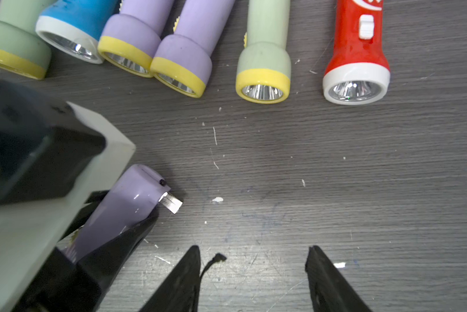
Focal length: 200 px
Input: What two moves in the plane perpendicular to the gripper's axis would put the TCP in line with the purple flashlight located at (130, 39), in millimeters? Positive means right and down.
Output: (-104, -87)
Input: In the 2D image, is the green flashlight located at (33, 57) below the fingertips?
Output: no
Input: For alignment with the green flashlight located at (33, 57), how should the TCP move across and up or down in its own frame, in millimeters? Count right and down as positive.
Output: (-212, -73)
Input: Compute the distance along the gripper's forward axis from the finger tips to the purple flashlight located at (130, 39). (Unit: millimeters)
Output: 111
